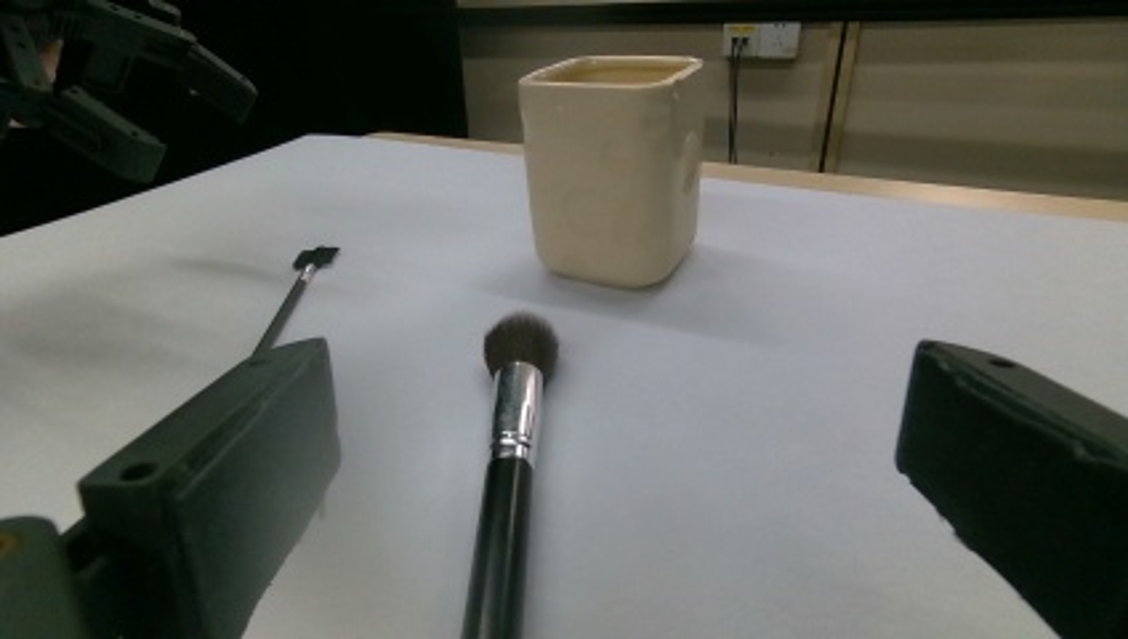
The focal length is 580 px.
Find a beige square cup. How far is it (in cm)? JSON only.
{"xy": [613, 115], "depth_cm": 26.7}
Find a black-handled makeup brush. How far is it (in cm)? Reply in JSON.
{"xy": [522, 347], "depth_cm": 24.4}
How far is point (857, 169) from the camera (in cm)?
141.3
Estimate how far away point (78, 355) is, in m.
0.307
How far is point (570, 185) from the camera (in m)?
0.296
